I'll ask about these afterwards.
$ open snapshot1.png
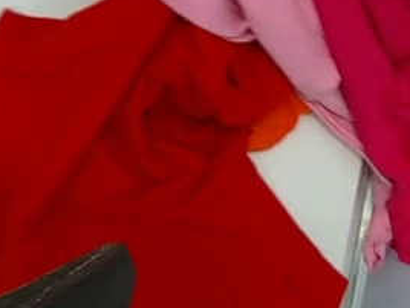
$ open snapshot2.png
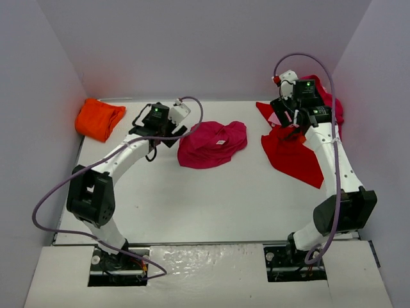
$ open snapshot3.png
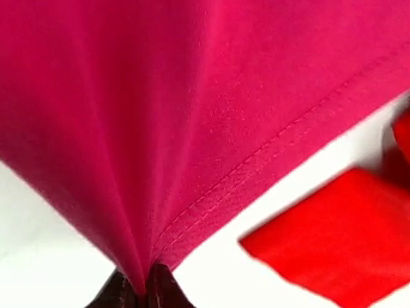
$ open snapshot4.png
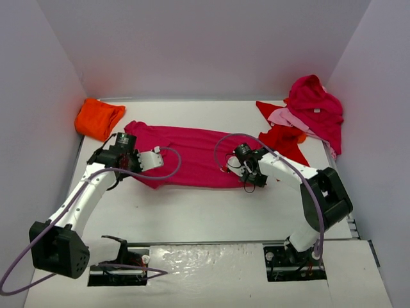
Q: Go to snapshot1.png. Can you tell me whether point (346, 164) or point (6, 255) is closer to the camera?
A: point (6, 255)
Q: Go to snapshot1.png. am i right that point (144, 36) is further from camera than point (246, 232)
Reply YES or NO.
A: NO
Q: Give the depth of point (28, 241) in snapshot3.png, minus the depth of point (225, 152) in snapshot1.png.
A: -24.8 centimetres
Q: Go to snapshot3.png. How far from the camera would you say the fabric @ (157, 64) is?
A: 12.7 centimetres
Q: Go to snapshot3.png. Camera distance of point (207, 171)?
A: 15.6 centimetres
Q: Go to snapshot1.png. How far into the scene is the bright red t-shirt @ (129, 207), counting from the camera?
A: 38.7 centimetres
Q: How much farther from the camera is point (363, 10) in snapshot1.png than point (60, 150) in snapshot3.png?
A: 27.8 centimetres
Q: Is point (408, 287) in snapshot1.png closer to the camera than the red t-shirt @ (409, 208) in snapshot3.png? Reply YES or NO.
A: NO
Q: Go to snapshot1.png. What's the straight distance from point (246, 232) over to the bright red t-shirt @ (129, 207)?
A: 9.2 centimetres
